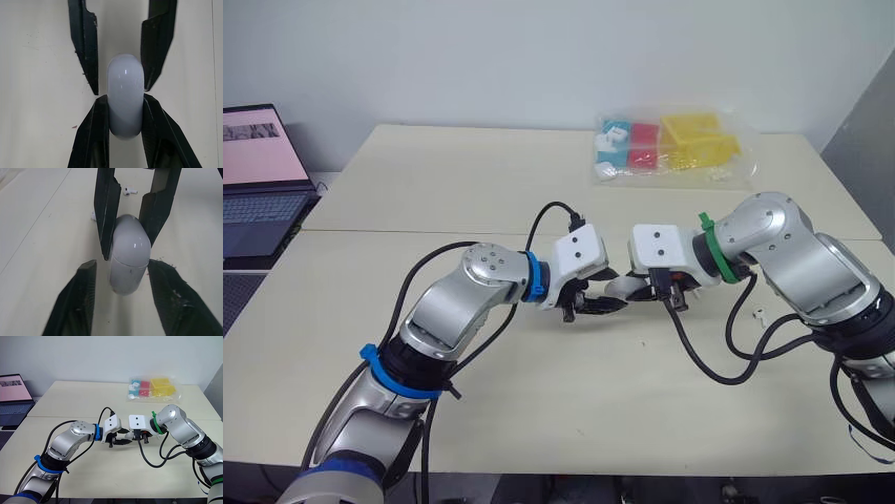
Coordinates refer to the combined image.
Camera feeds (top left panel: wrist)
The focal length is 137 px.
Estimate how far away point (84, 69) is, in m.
0.087
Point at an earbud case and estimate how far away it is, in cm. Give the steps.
Pixel: (125, 84)
Edge pixels: (125, 54), (126, 139)
Apparent size = √((126 − 125)² + (139 − 54)²) = 85 px
Actual size ≈ 4.9 cm
Depth = focal length × actual size / apparent size = 137 × 4.9 / 85 = 7.9 cm
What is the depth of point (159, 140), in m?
0.061
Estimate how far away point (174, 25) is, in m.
0.084
